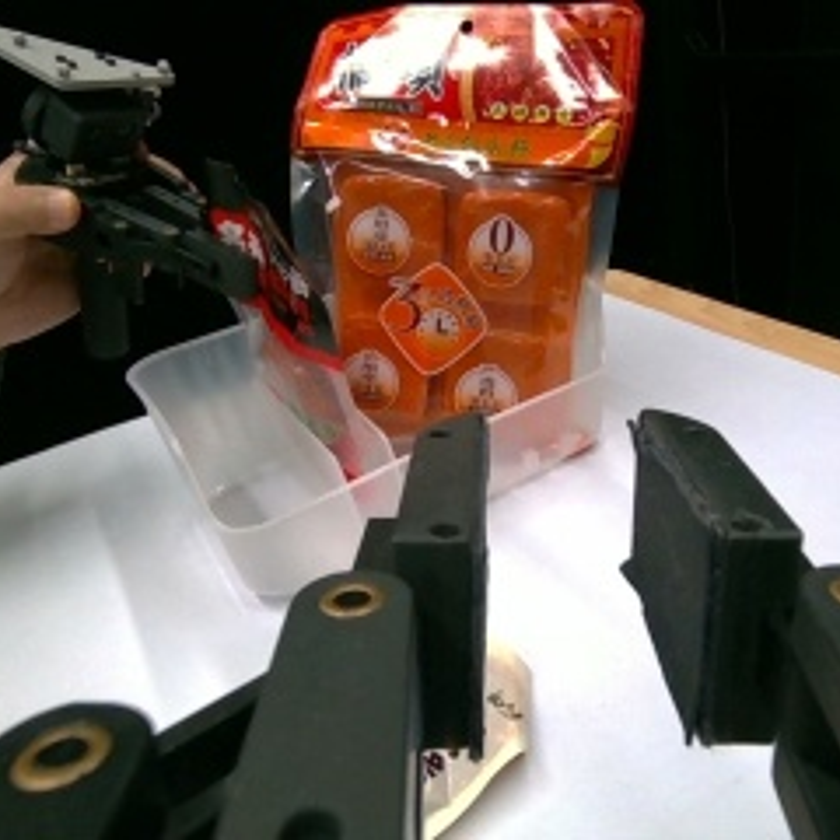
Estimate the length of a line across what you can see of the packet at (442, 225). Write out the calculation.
Physical size ≈ 17.6 cm
Endpoints: (295, 225), (610, 225)
Apparent size = 610 - 295 = 315 px
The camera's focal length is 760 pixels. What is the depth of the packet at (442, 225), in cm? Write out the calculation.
Depth = focal length · physical size / apparent size = 760 · 17.6 / 315 = 42.5 cm
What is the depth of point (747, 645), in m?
0.077
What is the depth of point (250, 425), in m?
0.454
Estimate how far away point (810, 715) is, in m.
0.068
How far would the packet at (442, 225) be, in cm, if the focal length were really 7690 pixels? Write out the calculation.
Depth = focal length · physical size / apparent size = 7690 · 17.6 / 315 = 429.7 cm
